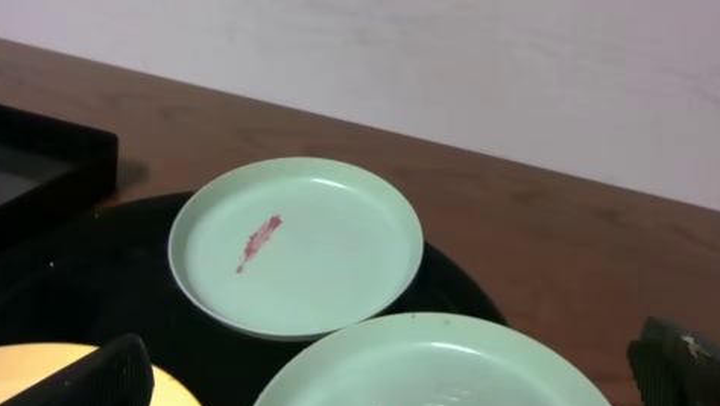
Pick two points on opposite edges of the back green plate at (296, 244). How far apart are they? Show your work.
Physical size ≈ 18.1 cm
Edges: (167, 248), (423, 248)
Size in the image = 423 − 167 = 256 px
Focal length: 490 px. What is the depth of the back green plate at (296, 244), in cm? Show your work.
Distance from the camera = focal length × physical size / size in the image = 490 × 18.1 / 256 = 34.6 cm
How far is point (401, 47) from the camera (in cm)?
58.2
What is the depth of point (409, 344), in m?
0.30
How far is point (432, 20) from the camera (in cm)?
55.8
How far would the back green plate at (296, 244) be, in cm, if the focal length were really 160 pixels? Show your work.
Distance from the camera = focal length × physical size / size in the image = 160 × 18.1 / 256 = 11.3 cm
